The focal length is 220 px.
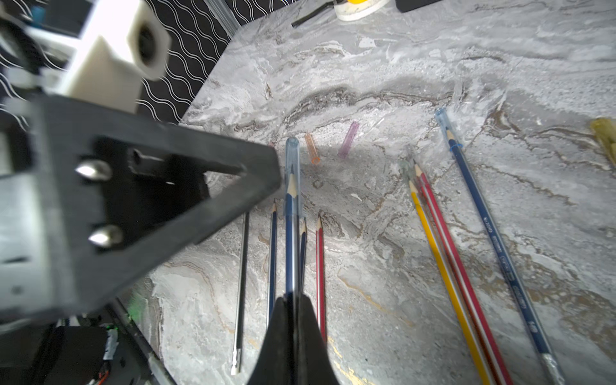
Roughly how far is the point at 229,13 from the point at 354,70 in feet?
1.820

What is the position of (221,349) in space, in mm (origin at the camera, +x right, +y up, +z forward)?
(-81, -159, 228)

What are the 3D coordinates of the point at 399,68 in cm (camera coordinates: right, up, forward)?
(13.3, 14.7, 28.2)

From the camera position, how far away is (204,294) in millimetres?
273

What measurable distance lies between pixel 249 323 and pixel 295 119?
264 mm

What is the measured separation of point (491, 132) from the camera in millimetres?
195

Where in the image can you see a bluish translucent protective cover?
(292, 159)

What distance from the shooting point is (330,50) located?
1.238 ft

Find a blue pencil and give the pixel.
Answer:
(290, 240)

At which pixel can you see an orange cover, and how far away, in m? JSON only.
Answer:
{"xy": [312, 148], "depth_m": 0.293}

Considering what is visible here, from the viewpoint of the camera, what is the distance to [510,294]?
145 millimetres

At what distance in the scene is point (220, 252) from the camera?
29.1 cm

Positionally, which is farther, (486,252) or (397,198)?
(397,198)

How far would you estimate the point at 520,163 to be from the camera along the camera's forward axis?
0.174m

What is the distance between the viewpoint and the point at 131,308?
12.98 inches

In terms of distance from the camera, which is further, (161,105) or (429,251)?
(161,105)

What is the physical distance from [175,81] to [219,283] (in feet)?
1.874

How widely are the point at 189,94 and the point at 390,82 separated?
1.913 ft

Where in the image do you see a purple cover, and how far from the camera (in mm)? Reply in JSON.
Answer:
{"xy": [348, 140], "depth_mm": 270}

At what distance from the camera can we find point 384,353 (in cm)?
16.3

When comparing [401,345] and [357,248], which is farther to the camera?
[357,248]
